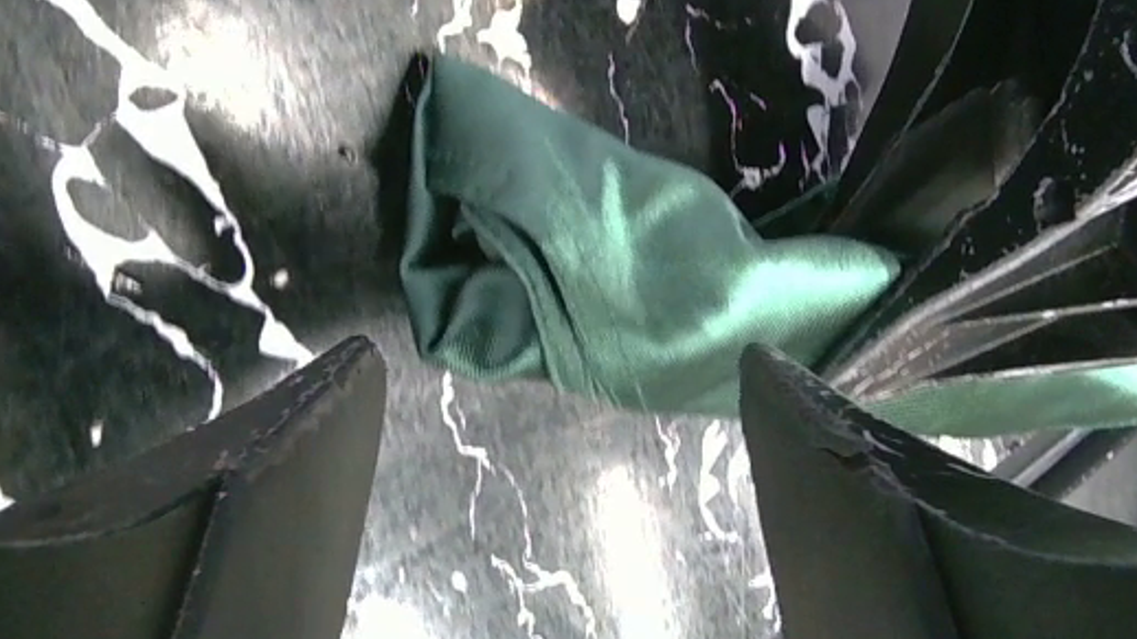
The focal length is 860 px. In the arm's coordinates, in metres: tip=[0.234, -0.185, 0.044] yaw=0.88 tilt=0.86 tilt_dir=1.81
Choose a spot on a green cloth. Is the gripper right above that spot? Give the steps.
Green cloth: pixel (582, 262)
Going straight down, the gripper lands at: (523, 342)
Error right in the image ≈ 0.007 m
Error up in the image ≈ 0.016 m
Image right, in the arm's axes = (cos(yaw), sin(yaw)) = (cos(0.88), sin(0.88)) = (0.637, 0.771)
Image up, in the arm's axes = (-sin(yaw), cos(yaw)) = (-0.771, 0.637)
Move = error right × image right + error up × image up = 0.007 × (0.637, 0.771) + 0.016 × (-0.771, 0.637) = (-0.008, 0.016) m
Target = tip + move = (0.234, -0.185) + (-0.008, 0.016) = (0.226, -0.169) m
Length of the move = √((-0.008)² + 0.016²) = 0.018 m
Lined up (within 0.02 m)? 0.018 < 0.02, so yes
